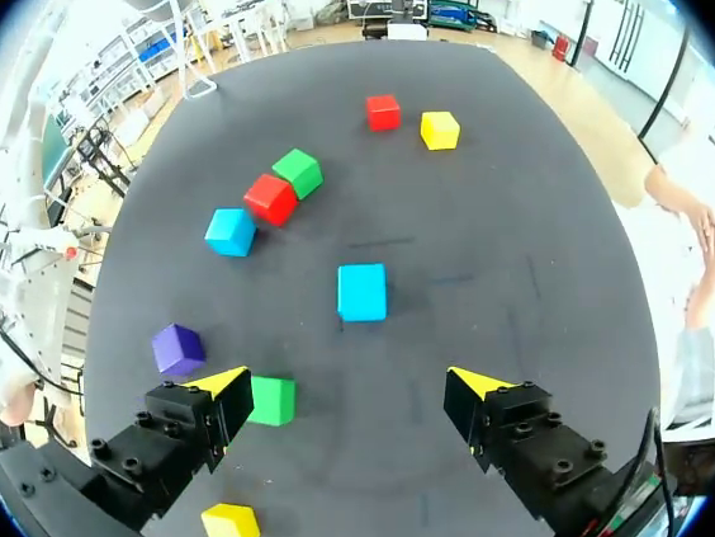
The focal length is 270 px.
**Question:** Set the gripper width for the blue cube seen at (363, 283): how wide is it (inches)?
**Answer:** ~1.2 inches.

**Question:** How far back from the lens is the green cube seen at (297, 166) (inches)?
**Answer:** ~8.4 inches.

